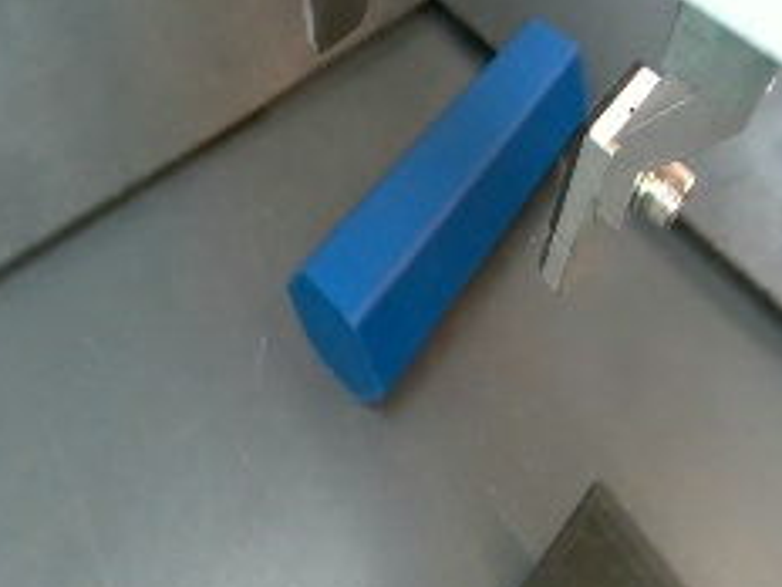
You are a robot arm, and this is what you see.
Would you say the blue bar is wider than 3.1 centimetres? yes
